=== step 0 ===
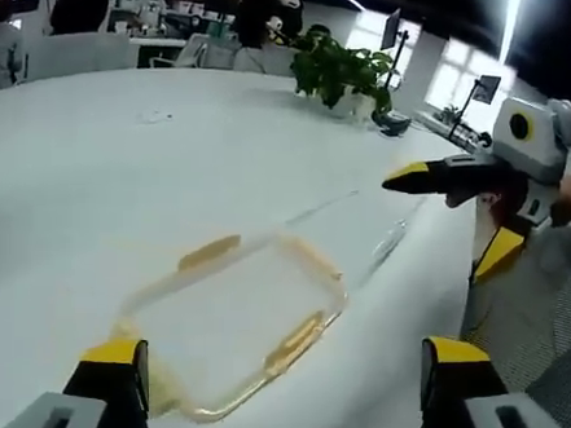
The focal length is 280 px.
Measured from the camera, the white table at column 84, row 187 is 26 centimeters away.
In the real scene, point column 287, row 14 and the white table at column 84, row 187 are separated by 151 centimeters, point to point.
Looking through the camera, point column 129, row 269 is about 20 centimeters away.
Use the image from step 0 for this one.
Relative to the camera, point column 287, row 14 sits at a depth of 126 centimeters.
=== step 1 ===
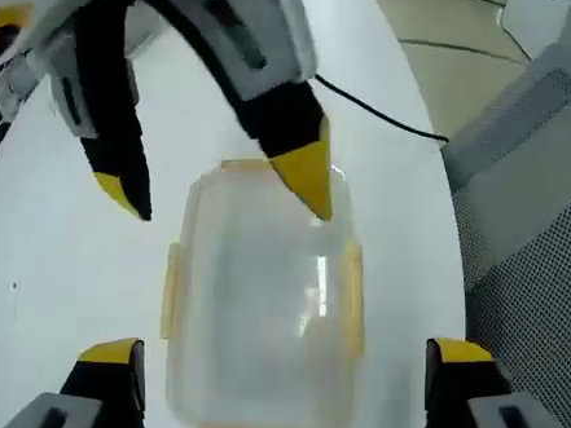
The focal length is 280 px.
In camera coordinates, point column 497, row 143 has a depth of 19 centimeters.
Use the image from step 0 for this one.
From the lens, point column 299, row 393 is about 16 centimeters away.
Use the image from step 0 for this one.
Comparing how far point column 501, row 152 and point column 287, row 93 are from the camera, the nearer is point column 501, row 152.
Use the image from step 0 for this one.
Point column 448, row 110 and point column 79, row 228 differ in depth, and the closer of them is point column 79, row 228.
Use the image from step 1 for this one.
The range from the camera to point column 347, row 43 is 34 centimeters.
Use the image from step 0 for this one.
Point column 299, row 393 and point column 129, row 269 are 16 centimeters apart.
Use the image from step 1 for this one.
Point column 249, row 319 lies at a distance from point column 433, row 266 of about 16 centimeters.
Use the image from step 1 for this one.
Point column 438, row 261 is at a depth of 20 centimeters.
